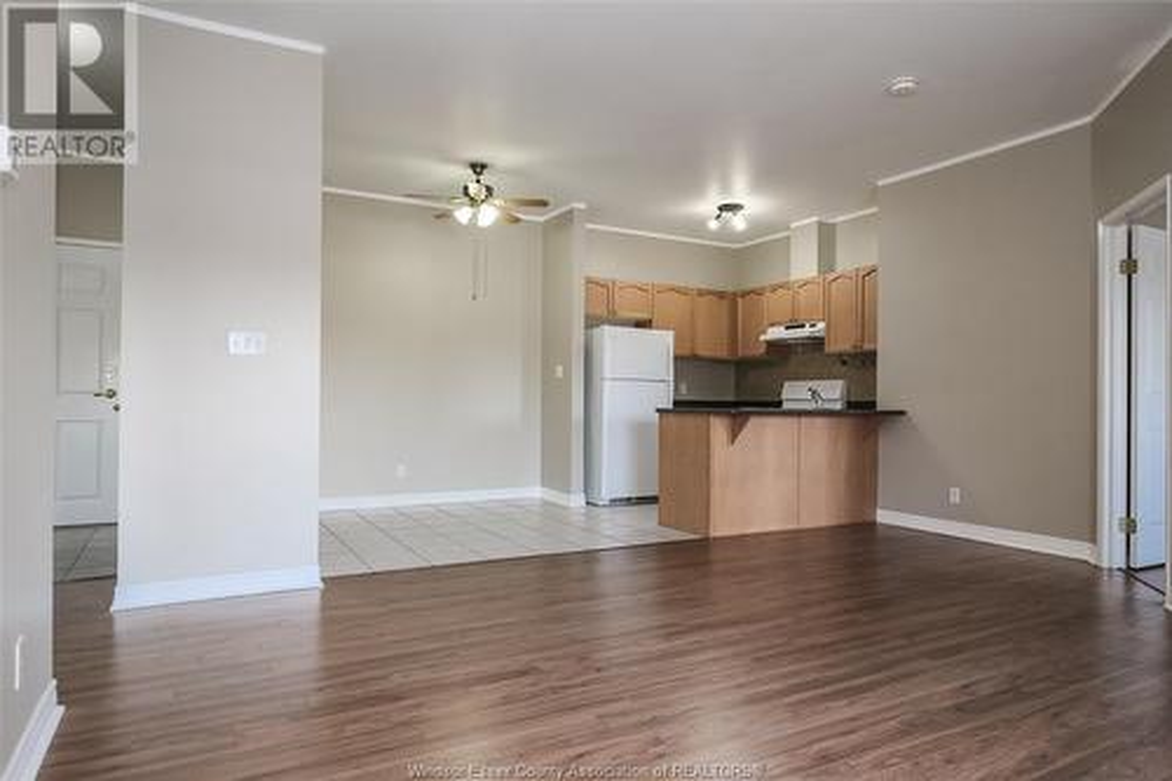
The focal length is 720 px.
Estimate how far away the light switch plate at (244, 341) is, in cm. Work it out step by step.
Endpoints: (226, 342), (267, 342)
True size: about 20.3 cm
Size in the image = 267 - 226 = 41 px
Distance from the camera = focal length * true size / size in the image = 720 * 20.3 / 41 = 356.5 cm
